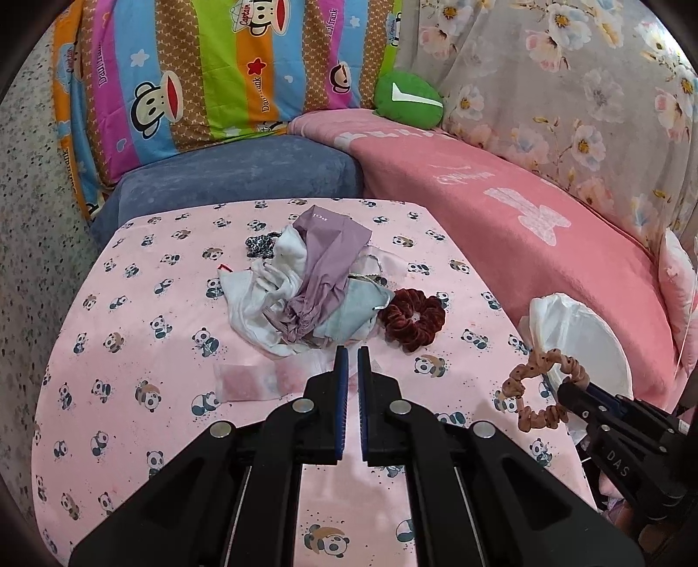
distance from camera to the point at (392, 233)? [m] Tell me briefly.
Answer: The distance between the lens and the point at (392, 233) is 0.445 m.
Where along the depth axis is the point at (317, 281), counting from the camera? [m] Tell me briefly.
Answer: The point at (317, 281) sits 0.237 m from the camera.
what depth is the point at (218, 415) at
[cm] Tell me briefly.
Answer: The z-distance from the camera to the point at (218, 415) is 20.2 cm.
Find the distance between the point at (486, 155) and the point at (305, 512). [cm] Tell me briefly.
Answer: A string stretched from the point at (486, 155) to the point at (305, 512) would measure 119.6 cm.
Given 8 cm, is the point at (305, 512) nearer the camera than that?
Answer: no
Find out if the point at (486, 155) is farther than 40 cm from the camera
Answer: yes
